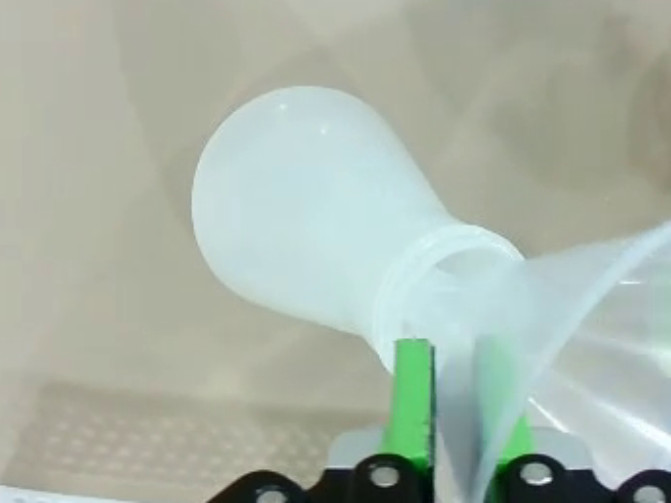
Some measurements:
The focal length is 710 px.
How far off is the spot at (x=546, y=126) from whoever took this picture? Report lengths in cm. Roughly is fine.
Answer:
About 37 cm.
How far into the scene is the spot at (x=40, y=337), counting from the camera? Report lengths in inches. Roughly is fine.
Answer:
About 12 in.
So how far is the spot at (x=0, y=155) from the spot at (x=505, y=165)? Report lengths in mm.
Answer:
About 251 mm.
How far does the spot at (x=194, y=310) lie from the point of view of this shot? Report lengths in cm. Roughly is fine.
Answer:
About 33 cm.
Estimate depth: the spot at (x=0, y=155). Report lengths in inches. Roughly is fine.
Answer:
About 11 in.
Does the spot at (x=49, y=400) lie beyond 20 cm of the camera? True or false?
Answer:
True.
